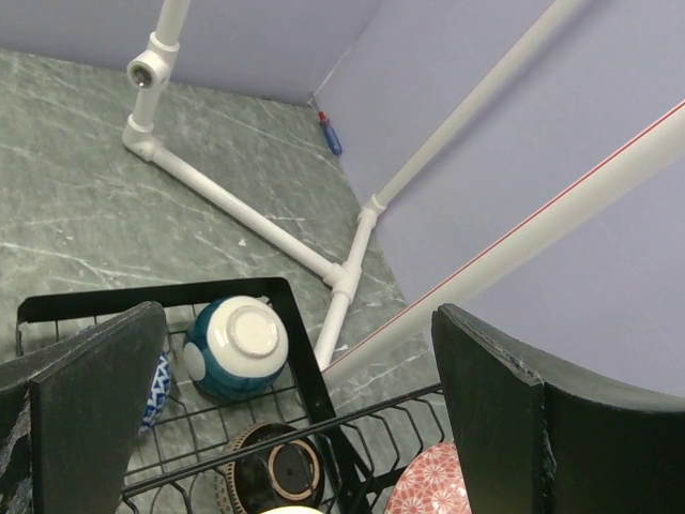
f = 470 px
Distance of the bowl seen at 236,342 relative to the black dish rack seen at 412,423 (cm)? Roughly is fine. About 30 centimetres, straight-line.
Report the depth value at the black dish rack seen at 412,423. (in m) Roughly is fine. It's about 0.63 metres away.
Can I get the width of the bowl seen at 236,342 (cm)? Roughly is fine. Around 11 centimetres across.
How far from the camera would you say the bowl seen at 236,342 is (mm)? 468 millimetres from the camera.
